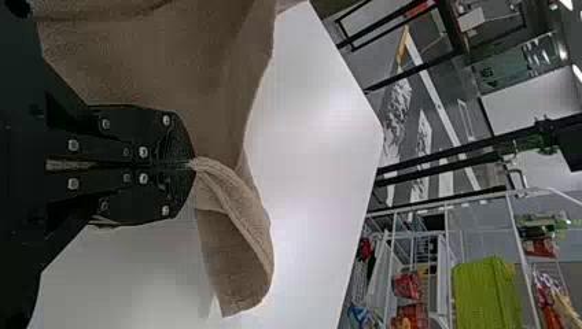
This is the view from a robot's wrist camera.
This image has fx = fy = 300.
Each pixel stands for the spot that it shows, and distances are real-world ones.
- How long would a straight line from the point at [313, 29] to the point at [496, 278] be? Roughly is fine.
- They're about 48 in apart.
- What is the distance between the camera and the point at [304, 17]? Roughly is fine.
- Estimated at 22 in.
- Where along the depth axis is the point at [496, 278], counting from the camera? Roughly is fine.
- Depth: 47 in.
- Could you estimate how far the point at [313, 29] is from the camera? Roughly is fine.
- Roughly 22 in.
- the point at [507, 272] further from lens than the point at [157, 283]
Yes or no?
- Yes
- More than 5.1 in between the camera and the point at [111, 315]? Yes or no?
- Yes
